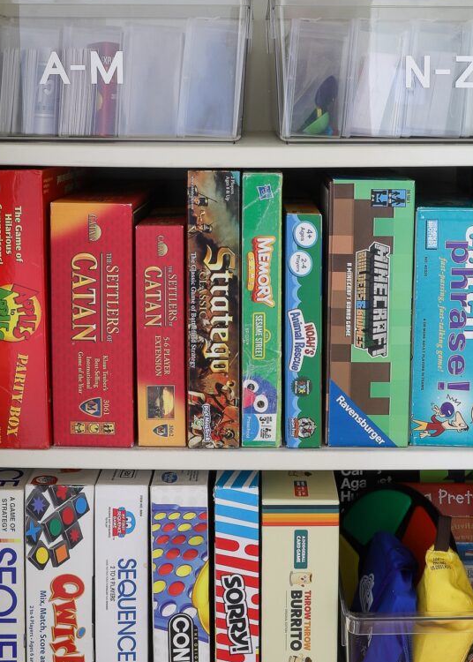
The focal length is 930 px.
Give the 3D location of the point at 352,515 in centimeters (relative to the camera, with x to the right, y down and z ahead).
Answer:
(17, 27, 136)

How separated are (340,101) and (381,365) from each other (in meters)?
0.31

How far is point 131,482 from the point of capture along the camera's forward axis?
115 centimetres

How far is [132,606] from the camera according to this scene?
3.79 feet

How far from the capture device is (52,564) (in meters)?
1.15

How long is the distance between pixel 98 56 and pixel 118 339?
322mm

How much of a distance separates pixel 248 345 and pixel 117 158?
263 mm

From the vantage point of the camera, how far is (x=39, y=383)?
111 centimetres

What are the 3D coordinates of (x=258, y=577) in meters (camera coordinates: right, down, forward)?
(0.03, 0.31, 1.14)

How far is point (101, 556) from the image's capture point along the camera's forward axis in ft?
3.77

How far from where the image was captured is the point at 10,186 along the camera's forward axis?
107cm

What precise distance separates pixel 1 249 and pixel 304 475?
479mm

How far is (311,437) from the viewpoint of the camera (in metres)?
1.12

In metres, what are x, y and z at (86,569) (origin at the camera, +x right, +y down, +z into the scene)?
(-0.19, 0.30, 1.15)

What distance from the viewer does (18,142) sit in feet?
3.59

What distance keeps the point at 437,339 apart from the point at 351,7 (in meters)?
0.39

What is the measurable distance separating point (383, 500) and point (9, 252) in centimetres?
64

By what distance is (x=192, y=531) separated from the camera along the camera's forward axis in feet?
3.72
